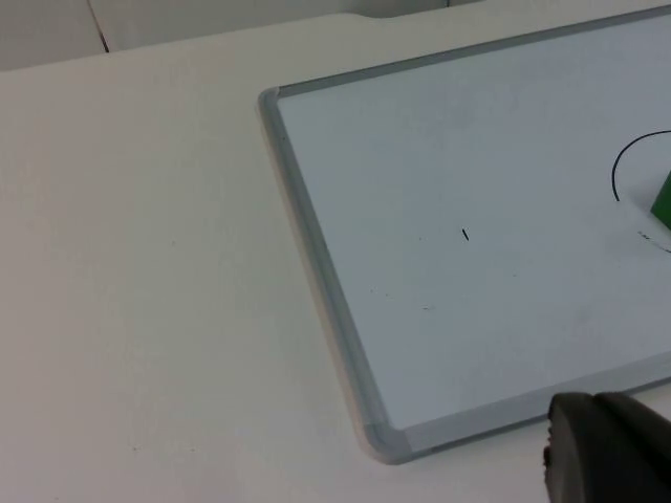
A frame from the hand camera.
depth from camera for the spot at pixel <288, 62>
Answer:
I'd say 67.3 centimetres.
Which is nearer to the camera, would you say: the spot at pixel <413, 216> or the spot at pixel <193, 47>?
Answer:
Going with the spot at pixel <413, 216>.
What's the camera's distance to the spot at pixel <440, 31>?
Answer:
The camera is 69.8 centimetres from the spot at pixel <440, 31>.
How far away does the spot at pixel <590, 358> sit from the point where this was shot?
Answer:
The camera is 42.9 centimetres from the spot at pixel <590, 358>.
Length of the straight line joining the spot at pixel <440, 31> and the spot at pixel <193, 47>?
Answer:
Estimated: 26.7 centimetres.
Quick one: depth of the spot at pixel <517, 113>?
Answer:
Looks like 59.4 centimetres.
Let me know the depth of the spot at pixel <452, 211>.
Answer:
Around 52.1 centimetres.
